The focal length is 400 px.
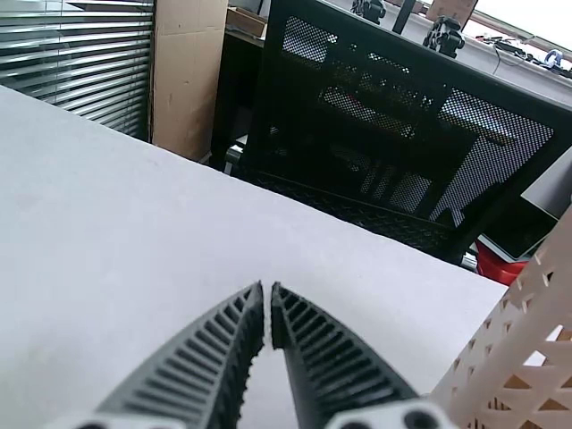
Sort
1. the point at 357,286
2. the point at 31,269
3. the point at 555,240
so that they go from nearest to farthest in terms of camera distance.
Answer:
1. the point at 555,240
2. the point at 31,269
3. the point at 357,286

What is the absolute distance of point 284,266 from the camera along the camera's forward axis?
12.91 inches

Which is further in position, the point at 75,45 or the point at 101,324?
the point at 75,45

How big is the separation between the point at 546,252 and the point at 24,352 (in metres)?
0.250

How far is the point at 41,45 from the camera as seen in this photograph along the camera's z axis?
1.996 ft

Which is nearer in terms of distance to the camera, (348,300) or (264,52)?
(348,300)

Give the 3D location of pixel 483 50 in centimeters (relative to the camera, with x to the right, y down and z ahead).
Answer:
(83.2, -70.2, 172.0)

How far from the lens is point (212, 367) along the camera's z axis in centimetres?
9.6

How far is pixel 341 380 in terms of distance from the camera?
91mm

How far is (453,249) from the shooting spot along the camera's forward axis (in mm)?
708

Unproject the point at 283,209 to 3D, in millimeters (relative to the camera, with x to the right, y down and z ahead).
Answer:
(-3, -6, 401)

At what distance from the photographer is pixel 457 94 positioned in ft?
1.621

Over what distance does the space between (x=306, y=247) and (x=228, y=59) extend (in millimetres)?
1072

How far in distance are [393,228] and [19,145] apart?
1.774 feet

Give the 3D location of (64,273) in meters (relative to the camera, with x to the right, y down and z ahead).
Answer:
(-0.137, 0.036, 0.249)

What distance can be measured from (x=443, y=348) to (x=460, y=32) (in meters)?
0.945

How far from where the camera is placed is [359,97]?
1.777 feet

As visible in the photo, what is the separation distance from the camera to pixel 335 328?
0.357 ft

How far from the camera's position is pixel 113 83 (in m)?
0.792

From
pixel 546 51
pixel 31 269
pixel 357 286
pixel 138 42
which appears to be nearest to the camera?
pixel 31 269

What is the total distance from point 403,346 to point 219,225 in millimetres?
174

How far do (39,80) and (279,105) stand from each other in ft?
1.217

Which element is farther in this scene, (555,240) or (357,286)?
(357,286)
